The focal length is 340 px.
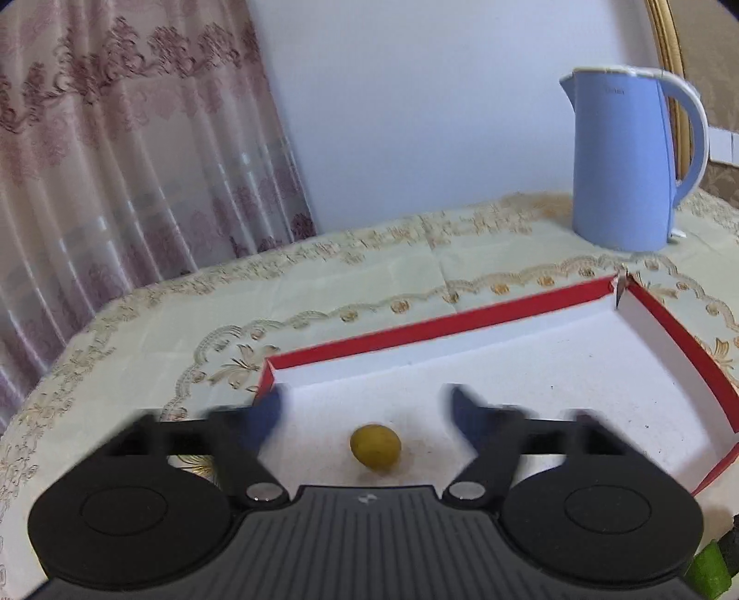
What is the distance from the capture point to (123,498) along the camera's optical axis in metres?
0.047

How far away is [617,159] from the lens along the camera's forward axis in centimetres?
29.9

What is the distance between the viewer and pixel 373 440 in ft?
0.608

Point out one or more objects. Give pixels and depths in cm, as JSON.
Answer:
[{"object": "small olive-coloured fruit", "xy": [375, 447], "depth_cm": 18.3}]

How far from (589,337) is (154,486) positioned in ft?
0.966

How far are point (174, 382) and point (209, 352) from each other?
0.180 feet

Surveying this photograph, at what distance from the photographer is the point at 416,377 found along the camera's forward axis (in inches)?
10.17

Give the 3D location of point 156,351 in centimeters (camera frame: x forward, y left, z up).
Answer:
(39.0, 27.4, -5.9)

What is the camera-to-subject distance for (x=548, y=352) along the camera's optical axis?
0.243 meters

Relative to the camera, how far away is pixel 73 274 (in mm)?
641

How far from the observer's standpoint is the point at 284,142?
1160mm

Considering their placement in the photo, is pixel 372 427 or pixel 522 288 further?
pixel 522 288

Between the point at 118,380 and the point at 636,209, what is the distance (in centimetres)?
68.0

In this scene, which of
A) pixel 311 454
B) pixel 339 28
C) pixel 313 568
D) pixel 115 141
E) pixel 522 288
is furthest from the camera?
pixel 339 28

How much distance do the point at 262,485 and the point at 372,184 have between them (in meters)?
1.210

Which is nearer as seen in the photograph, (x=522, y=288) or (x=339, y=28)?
(x=522, y=288)

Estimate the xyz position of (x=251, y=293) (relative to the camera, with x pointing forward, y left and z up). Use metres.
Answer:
(0.461, 0.160, 0.018)

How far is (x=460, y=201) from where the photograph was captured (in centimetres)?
112.0
